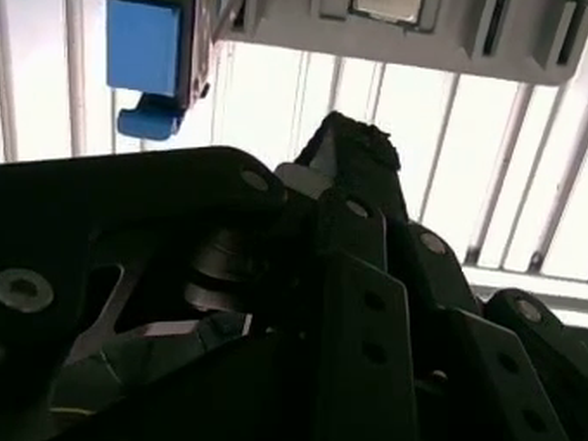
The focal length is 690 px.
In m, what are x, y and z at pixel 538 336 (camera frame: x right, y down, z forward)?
(0.042, 0.020, 0.116)

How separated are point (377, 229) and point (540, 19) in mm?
251

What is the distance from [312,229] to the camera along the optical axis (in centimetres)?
12.0

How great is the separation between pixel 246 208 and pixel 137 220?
2.0 cm

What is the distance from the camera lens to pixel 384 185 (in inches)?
5.92

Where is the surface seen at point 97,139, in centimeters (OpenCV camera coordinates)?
(-11.2, -4.7, 39.3)

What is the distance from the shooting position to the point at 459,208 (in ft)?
1.321

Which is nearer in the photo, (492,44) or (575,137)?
(492,44)

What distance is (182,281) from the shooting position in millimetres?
113

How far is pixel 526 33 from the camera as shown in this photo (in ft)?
1.097

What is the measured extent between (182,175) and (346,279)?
0.031 m

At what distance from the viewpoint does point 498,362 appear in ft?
0.319

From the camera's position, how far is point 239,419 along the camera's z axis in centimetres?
7.8

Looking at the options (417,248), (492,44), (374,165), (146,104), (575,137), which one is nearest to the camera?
(417,248)

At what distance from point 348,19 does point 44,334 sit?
0.954 ft

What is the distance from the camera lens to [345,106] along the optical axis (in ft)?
1.219

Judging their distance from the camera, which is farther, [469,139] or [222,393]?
[469,139]

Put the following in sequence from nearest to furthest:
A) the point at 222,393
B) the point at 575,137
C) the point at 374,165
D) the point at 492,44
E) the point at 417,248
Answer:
the point at 222,393 < the point at 417,248 < the point at 374,165 < the point at 492,44 < the point at 575,137

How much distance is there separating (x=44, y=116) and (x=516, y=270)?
29.6cm

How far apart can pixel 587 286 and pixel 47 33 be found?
1.148 feet

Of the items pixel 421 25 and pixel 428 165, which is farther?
pixel 428 165

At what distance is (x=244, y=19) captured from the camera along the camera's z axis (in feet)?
1.001

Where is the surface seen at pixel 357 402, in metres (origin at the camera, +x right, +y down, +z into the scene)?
(0.007, 0.020, 0.077)
